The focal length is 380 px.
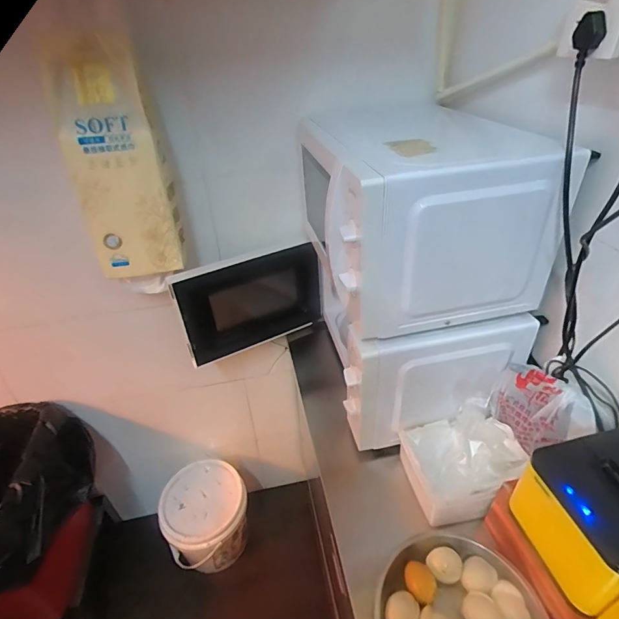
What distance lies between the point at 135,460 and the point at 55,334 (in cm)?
58.7

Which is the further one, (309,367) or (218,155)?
(309,367)

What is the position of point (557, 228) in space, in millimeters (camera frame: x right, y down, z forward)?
(338, -111, 520)

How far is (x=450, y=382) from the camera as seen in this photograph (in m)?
0.65

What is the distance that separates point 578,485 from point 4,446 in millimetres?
1322

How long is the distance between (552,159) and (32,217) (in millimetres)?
844

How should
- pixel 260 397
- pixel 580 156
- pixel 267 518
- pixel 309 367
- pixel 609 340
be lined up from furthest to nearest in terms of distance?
1. pixel 267 518
2. pixel 260 397
3. pixel 309 367
4. pixel 609 340
5. pixel 580 156

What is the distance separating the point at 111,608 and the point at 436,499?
110.6 cm

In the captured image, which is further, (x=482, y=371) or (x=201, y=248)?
(x=201, y=248)

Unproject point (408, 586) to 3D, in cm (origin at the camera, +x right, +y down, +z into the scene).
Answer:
(13.5, 37.8, 52.8)

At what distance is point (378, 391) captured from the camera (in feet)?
2.06

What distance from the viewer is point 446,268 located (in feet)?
1.74

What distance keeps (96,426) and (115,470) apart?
16.7 centimetres

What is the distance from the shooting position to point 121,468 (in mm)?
1321

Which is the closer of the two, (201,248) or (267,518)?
(201,248)

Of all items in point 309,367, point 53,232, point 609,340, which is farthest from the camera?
point 309,367

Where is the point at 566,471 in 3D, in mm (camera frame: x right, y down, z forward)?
(289, 182, 433)

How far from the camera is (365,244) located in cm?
48.4

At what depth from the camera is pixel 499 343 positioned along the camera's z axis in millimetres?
625

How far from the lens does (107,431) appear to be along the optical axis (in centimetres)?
131.4

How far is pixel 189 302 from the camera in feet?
2.79

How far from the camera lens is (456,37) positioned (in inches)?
30.48

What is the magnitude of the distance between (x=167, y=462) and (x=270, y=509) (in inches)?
16.96
